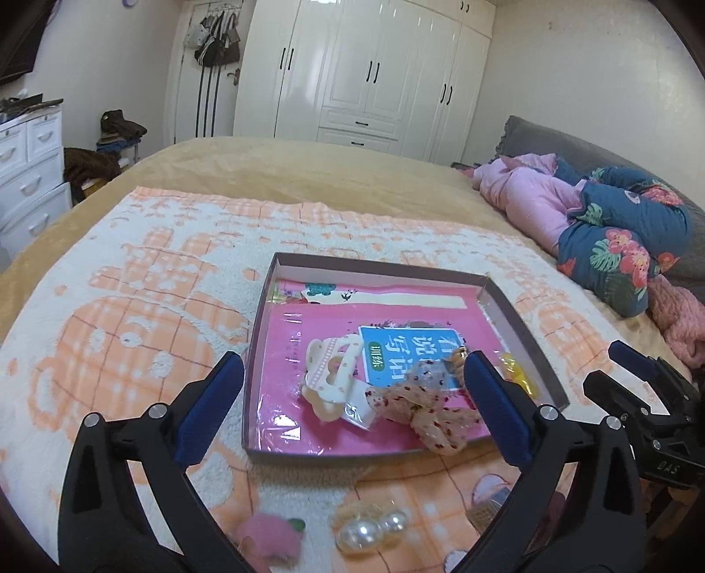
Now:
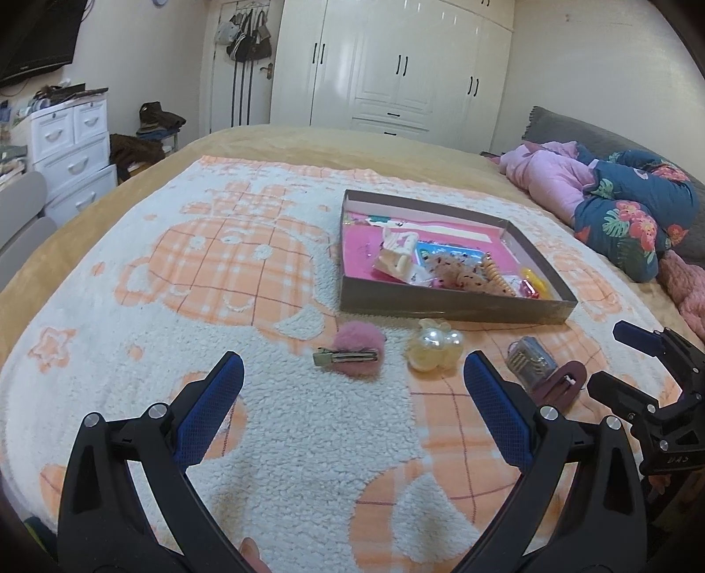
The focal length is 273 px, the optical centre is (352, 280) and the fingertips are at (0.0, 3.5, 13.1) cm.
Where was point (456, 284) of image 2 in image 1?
[410, 423]
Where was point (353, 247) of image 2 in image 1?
[278, 349]
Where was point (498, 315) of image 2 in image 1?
[464, 450]
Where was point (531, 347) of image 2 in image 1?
[496, 499]
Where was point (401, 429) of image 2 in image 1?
out of view
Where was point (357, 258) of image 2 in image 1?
[280, 370]
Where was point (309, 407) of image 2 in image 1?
out of view
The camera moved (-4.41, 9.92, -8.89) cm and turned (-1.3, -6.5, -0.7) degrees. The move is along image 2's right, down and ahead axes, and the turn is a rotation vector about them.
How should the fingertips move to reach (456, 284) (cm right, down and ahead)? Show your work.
Match in image 1: (410, 423)
Lens distortion: too large to triangulate
Estimated depth ≈ 26.1 cm
Right of the camera ≈ 10.6 cm
Down from the camera ≈ 0.4 cm
From the fingertips = (right, down, depth) - fingertips = (10.6, 0.4, 26.1) - (0.0, 3.5, 13.1) = (10.6, -3.1, 13.0) cm
Is that point where the fingertips would close? no
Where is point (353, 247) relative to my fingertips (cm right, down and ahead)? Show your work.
Match in image 1: (278, 349)
Lens distortion: small
With the camera's turn undone = (278, 349) rotated by (1.3, 6.5, 0.7) degrees = (310, 340)
Parallax in y = 340 - 247 = 93 px
Pixels from centre = 340 - 280 = 60 px
Depth = (focal length · move down - pixels from centre · move ahead) / parallax = (273 · 9.92 - 60 · (-8.89)) / 93 = (2708.16 - (-533.4)) / 93 = 3241.56 / 93 = 34.9 cm
Right of the camera = (x - centre x) · depth / focal length = (353 - 352) · 34.9 / 273 = 0.1 cm
Down from the camera = (y - centre y) · depth / focal length = (247 - 280) · 34.9 / 273 = -4.2 cm
From the fingertips = (right, down, depth) - fingertips = (0.1, -4.2, 34.9) - (0.0, 3.5, 13.1) = (0.1, -7.7, 21.8) cm
Is that point where the fingertips would close? no
